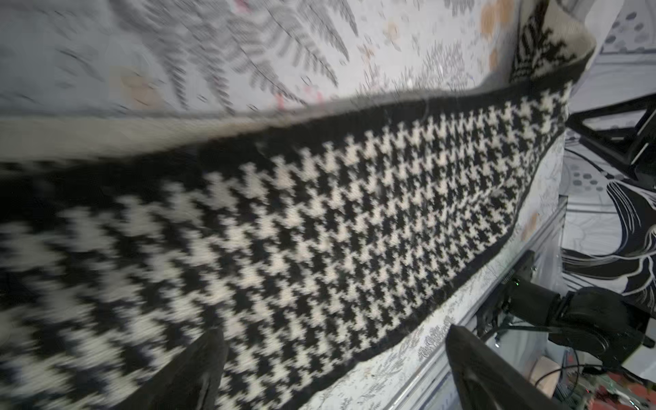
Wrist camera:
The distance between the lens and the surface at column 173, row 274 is 12.9 cm.
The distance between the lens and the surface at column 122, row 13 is 10.0 cm.
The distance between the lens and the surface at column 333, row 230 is 17.9 cm.
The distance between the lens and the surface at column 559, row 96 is 26.7 cm.
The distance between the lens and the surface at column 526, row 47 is 27.0 cm.
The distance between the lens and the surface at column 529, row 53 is 26.9 cm.
